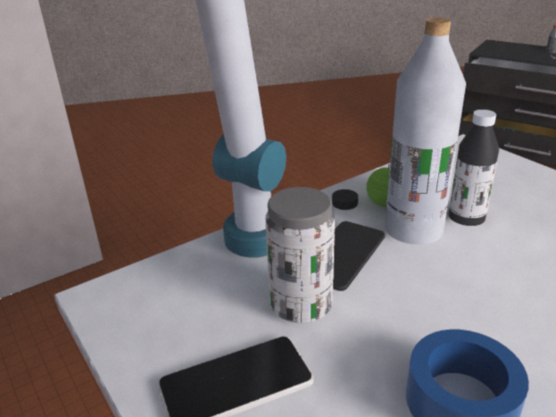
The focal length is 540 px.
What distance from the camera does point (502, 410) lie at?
0.498 m

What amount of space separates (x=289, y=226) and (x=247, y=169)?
0.150 m

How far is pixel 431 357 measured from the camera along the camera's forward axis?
0.565 m

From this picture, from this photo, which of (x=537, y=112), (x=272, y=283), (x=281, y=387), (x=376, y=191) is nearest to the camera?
(x=281, y=387)

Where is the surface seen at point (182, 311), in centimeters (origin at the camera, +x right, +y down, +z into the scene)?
(-12.2, 13.1, 69.7)

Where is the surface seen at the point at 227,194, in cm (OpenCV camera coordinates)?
(-23.3, -6.5, 248.7)

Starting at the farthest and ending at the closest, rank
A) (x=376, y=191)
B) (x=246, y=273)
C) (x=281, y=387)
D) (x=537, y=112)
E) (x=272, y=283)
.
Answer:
(x=537, y=112) > (x=376, y=191) > (x=246, y=273) > (x=272, y=283) > (x=281, y=387)

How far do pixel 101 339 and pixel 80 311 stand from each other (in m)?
0.066

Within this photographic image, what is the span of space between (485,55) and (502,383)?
1864 mm

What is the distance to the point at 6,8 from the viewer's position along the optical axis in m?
1.551

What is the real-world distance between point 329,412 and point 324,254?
6.66 inches

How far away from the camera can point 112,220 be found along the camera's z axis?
2.329 metres

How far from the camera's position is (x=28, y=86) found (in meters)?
1.669

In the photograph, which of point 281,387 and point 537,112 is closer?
point 281,387

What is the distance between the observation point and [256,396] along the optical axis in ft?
1.867

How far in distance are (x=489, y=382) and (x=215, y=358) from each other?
29.7 cm

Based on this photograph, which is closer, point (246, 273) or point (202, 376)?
point (202, 376)

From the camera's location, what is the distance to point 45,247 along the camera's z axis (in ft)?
6.307

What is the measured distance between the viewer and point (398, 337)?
2.114ft

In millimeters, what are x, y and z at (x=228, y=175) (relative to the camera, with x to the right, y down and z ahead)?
(-68, -45, 744)

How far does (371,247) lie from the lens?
787mm

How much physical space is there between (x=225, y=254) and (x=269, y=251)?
17.6cm

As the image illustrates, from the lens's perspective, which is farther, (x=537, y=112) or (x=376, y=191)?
(x=537, y=112)
